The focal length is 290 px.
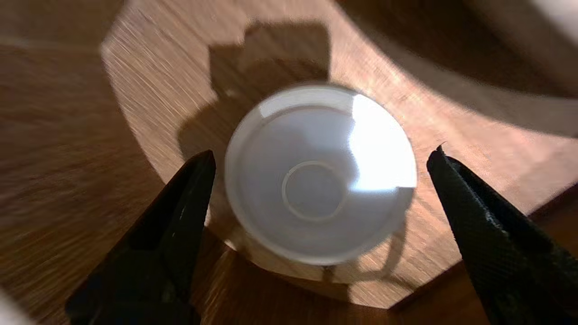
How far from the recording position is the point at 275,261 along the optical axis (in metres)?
0.195

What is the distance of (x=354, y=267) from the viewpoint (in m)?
0.189

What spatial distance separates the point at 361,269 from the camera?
18.9 centimetres
